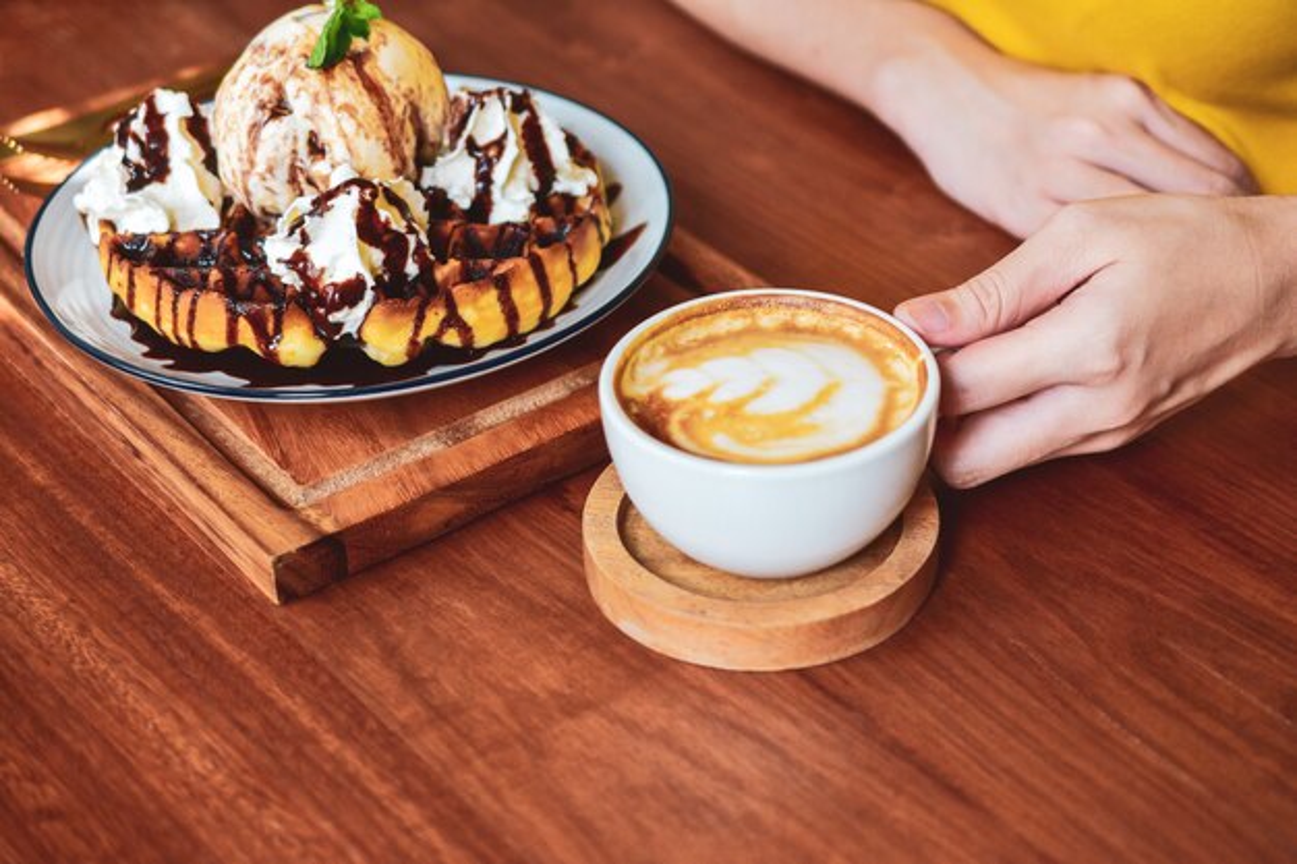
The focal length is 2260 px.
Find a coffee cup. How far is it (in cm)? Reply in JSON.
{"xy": [769, 425], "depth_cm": 67.3}
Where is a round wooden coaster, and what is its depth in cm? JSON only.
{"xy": [753, 603], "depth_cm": 67.5}
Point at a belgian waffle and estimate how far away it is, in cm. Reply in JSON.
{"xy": [396, 324], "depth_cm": 75.6}
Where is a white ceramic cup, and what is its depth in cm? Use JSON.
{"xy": [769, 492], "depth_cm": 64.2}
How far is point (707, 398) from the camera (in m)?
0.685
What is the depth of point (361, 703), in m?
0.667
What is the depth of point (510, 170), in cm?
82.0
